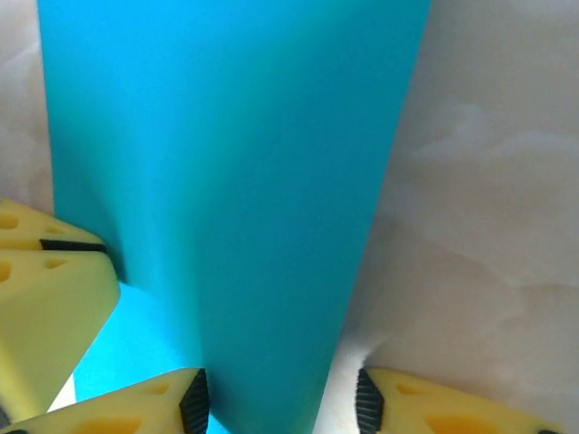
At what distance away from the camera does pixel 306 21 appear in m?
0.073

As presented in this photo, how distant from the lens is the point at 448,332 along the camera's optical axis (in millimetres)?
80

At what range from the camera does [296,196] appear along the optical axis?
0.276ft

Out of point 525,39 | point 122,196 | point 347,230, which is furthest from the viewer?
point 122,196

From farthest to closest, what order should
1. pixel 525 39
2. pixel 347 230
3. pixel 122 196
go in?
pixel 122 196
pixel 347 230
pixel 525 39

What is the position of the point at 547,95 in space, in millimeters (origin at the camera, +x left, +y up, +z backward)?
(-38, 18, -62)

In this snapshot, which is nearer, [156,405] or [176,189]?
[156,405]

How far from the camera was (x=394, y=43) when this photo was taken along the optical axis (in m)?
0.068

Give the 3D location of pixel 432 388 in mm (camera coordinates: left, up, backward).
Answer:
(-27, -33, -77)

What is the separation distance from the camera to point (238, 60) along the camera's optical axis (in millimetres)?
80

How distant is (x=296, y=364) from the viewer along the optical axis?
0.321ft

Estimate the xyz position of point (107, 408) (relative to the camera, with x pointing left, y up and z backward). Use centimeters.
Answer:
(3.2, -3.4, -7.0)

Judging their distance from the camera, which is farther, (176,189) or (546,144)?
(176,189)

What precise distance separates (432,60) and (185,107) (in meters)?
0.050

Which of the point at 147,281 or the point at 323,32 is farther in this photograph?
the point at 147,281

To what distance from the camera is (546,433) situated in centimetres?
6.2

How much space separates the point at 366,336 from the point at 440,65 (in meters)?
0.055

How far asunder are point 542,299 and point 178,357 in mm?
92

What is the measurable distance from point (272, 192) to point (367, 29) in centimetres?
3.5

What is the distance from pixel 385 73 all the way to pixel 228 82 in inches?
1.23

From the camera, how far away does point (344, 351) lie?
0.091 metres

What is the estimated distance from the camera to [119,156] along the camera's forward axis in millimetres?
101
